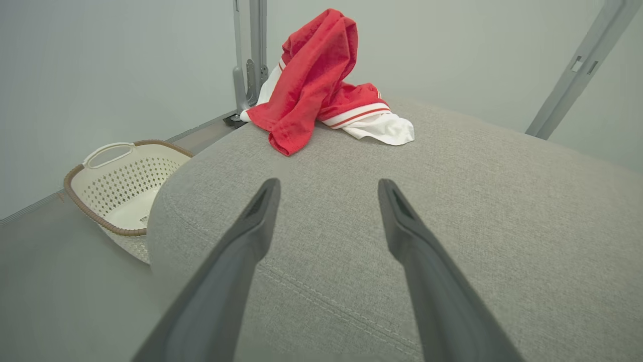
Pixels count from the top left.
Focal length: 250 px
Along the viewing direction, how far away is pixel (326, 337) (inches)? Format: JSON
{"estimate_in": 7.8}

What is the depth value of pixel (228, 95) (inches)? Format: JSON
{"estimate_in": 34.1}

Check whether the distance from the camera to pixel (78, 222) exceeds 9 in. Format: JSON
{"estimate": true}

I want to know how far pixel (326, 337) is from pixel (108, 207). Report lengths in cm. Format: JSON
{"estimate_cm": 63.8}

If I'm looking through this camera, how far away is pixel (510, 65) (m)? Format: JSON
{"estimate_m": 0.633}

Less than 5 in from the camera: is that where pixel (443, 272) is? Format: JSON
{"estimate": true}

